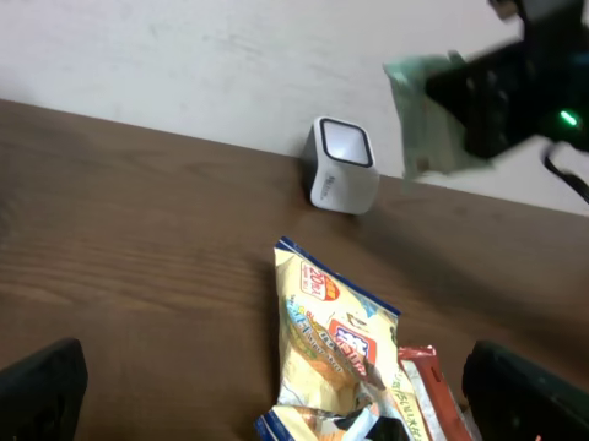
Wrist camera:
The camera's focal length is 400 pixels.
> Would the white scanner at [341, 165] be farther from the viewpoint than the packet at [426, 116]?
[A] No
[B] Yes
[B]
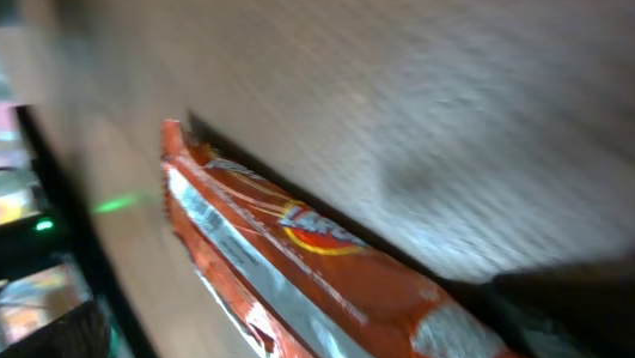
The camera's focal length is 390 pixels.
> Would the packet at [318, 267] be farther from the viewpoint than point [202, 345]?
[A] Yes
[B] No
[B]
